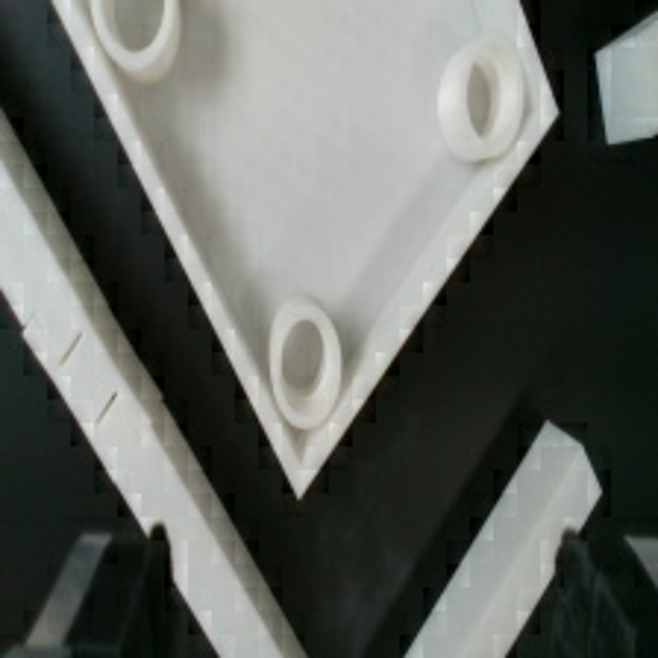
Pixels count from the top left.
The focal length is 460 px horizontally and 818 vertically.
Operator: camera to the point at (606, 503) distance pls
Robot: 283 millimeters.
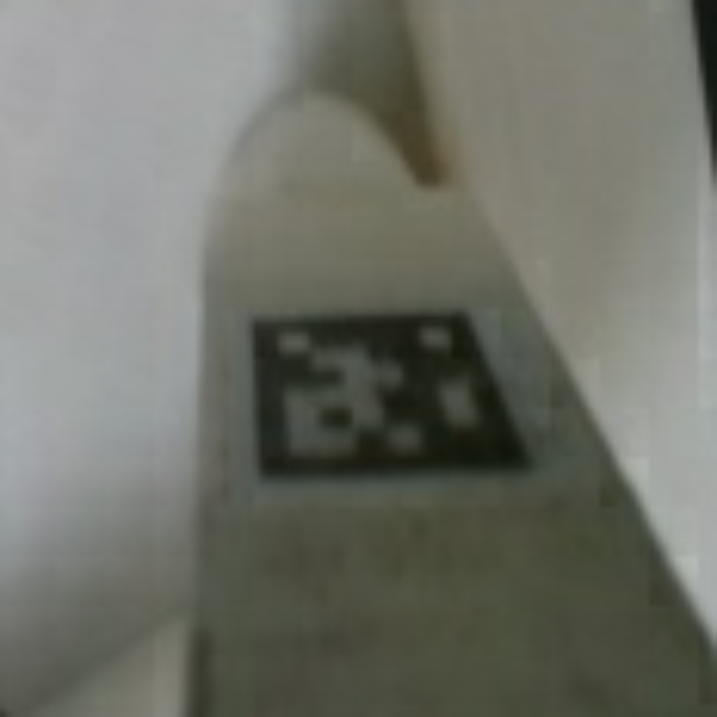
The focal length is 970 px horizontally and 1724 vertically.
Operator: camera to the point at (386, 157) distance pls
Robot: 131 millimeters.
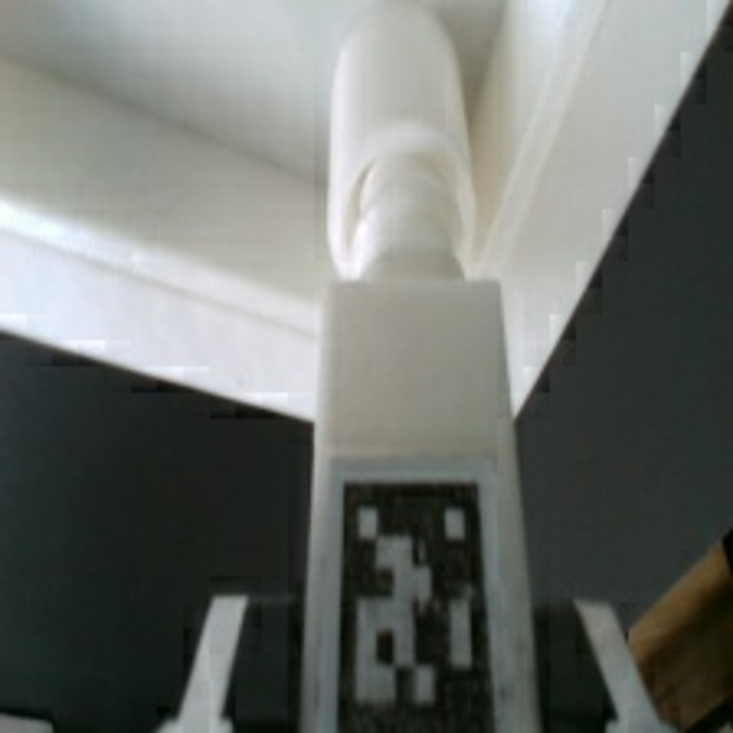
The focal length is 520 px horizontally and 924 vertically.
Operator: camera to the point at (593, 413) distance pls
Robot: 193 millimeters.
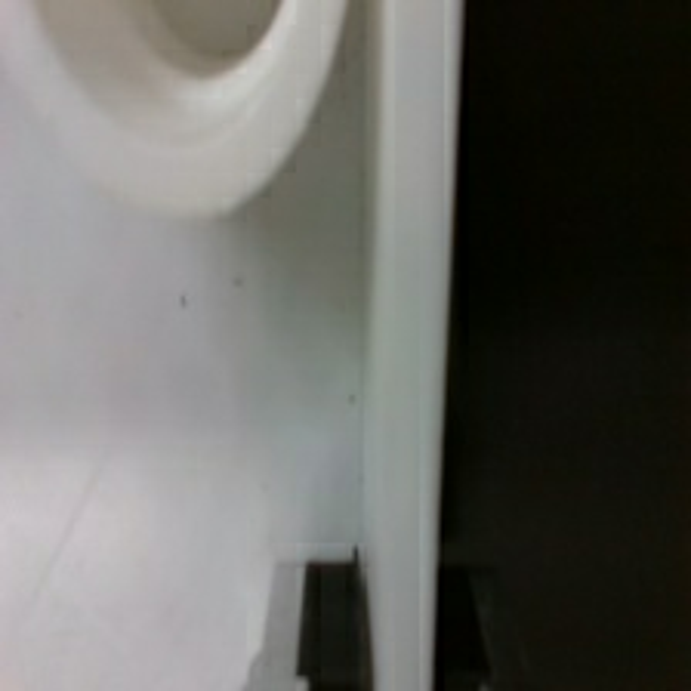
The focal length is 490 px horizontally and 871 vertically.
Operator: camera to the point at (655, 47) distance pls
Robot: 74 millimeters.
